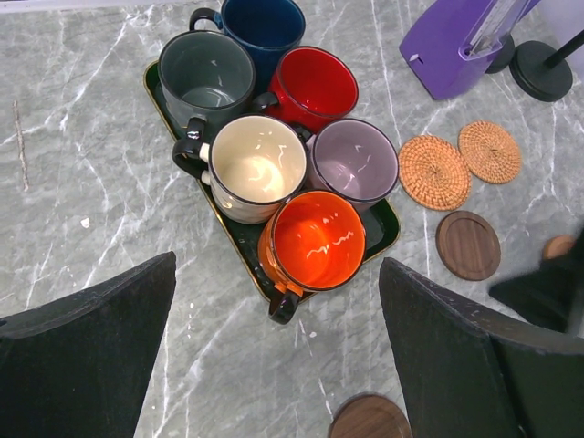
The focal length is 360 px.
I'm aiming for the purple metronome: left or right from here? Going by the photo, right.
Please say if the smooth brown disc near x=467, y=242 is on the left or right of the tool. Right, judging by the image.
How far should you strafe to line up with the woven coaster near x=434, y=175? That's 19.0 centimetres to the right.
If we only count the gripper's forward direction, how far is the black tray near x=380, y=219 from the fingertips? Still 19.3 centimetres.
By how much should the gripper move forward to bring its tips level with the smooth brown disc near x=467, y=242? It's 18.4 centimetres.
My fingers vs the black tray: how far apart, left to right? Roughly 10.9 centimetres to the right.
